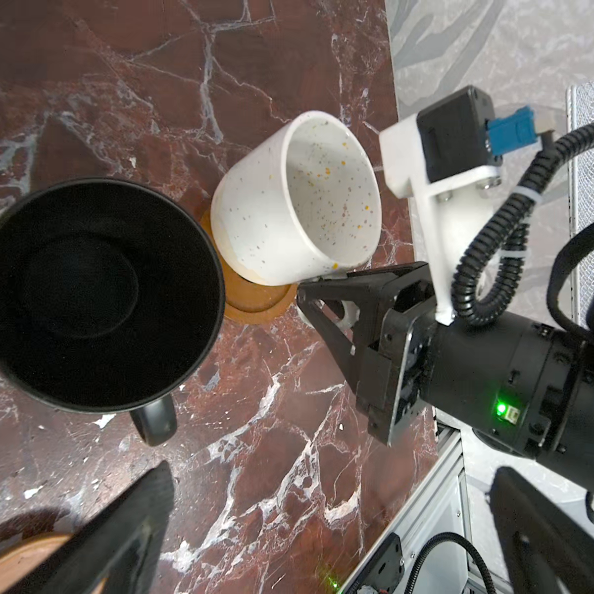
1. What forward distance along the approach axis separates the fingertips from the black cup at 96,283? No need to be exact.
131 mm
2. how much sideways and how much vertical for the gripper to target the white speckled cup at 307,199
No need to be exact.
Left by 15 mm / up by 32 mm
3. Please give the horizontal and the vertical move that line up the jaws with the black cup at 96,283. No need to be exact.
Left by 144 mm / up by 1 mm
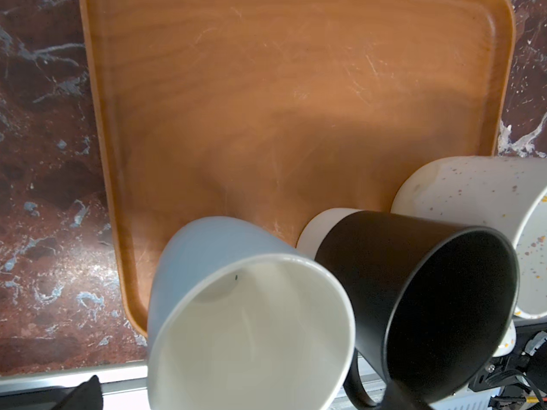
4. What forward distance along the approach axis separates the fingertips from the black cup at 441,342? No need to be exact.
65 mm
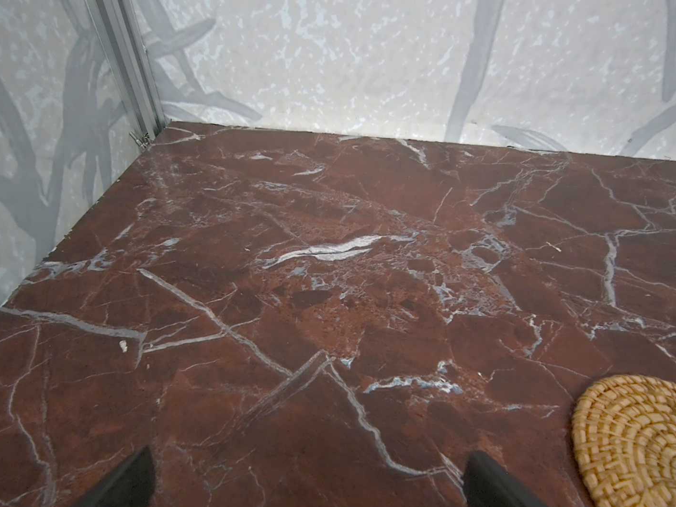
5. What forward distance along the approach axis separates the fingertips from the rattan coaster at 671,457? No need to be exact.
42 mm
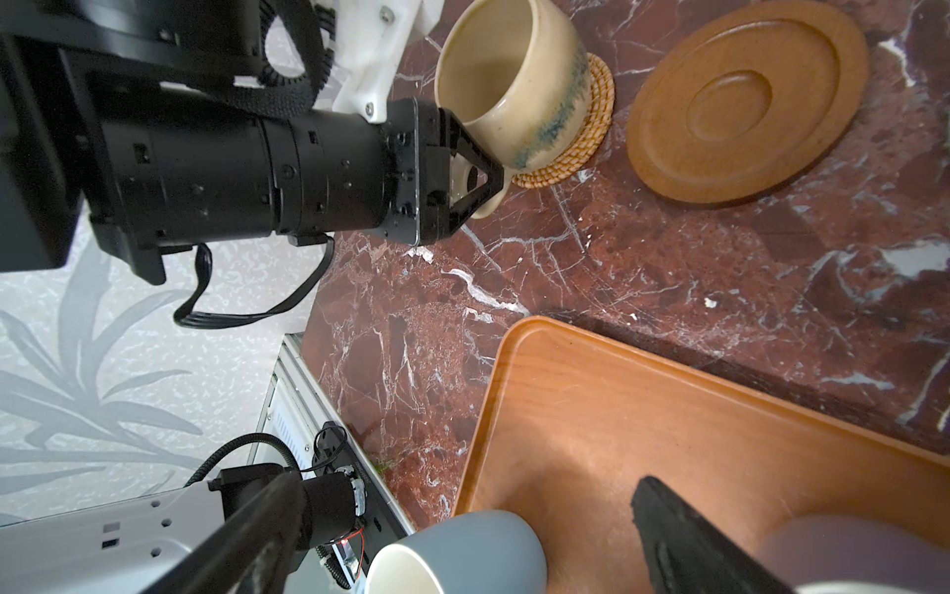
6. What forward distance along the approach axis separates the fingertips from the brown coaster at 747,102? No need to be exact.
157 mm
